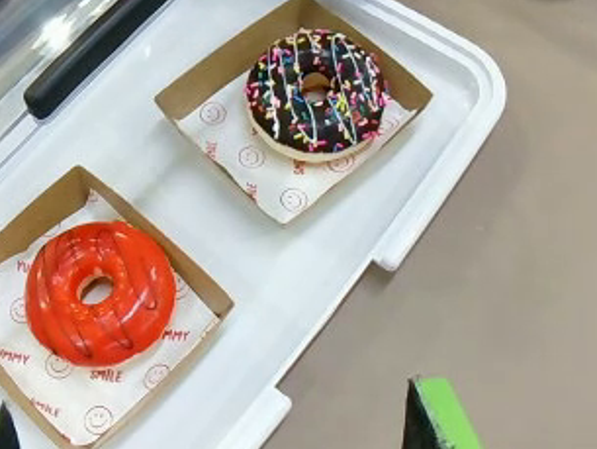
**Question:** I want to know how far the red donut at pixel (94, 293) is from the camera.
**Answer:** The camera is separated from the red donut at pixel (94, 293) by 414 mm.

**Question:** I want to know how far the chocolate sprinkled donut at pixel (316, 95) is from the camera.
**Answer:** The camera is separated from the chocolate sprinkled donut at pixel (316, 95) by 457 mm.

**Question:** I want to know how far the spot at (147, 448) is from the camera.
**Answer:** The camera is separated from the spot at (147, 448) by 393 mm.

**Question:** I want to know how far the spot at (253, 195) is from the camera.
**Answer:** The camera is separated from the spot at (253, 195) by 454 mm.

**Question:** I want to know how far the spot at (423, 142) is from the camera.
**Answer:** The camera is separated from the spot at (423, 142) by 478 mm.

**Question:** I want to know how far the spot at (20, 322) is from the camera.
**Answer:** The camera is separated from the spot at (20, 322) by 415 mm.

